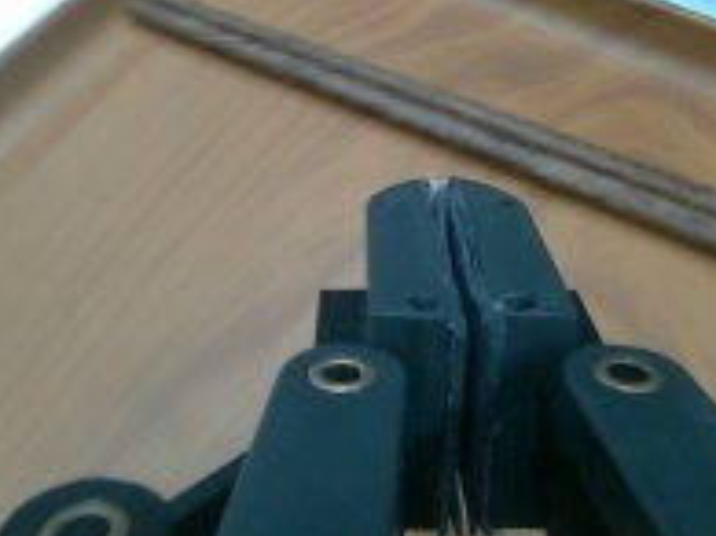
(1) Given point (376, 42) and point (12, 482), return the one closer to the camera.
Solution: point (12, 482)
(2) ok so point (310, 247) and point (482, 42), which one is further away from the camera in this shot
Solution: point (482, 42)
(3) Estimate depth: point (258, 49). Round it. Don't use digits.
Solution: eighteen centimetres
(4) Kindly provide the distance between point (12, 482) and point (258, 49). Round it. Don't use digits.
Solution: ten centimetres
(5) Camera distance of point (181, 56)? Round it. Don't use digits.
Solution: eighteen centimetres
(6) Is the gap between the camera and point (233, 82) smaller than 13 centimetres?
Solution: no
